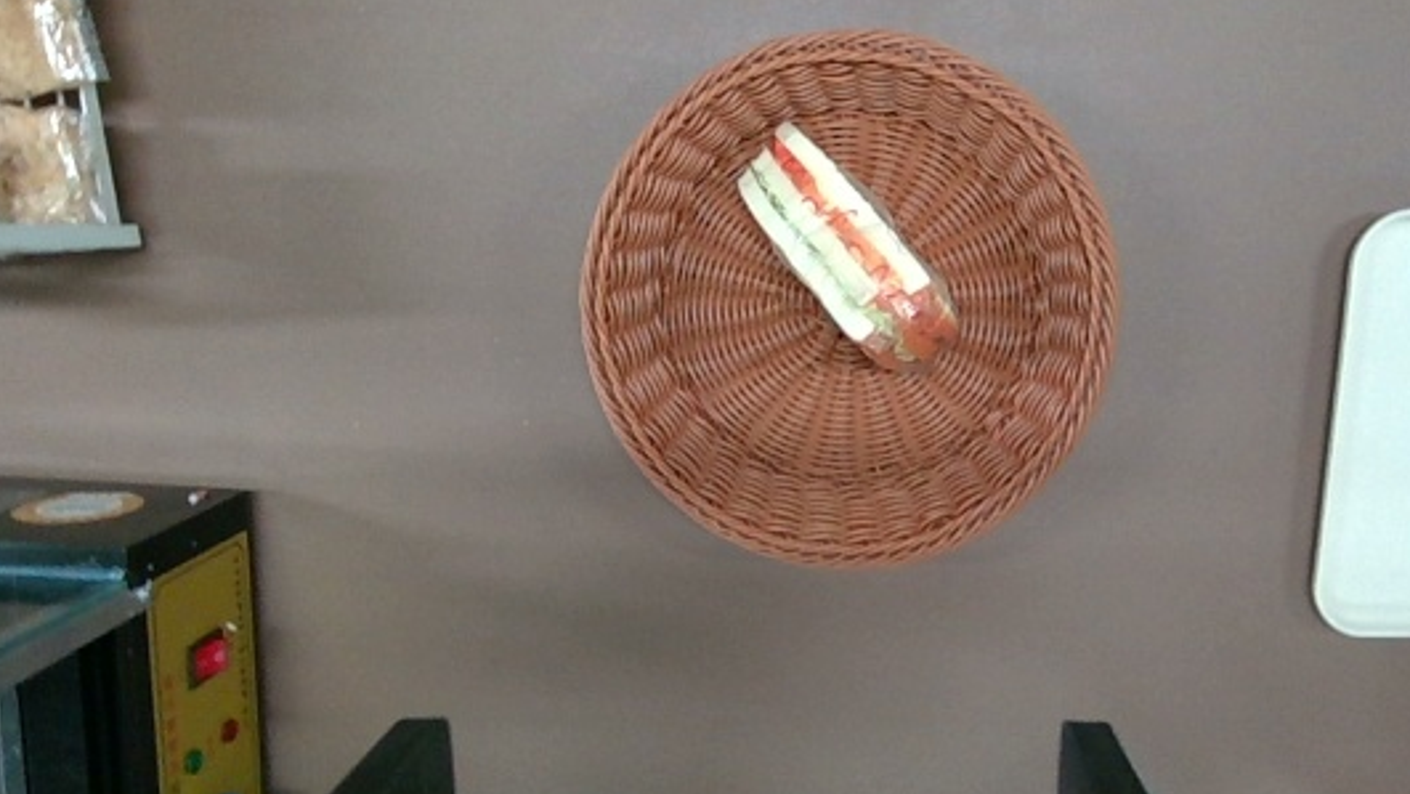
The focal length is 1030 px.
Width across the basket, please. No need to be exact. Spell it out.

Twenty-nine centimetres

depth from camera for the basket
No need to be exact. Spell it out.

Sixty-two centimetres

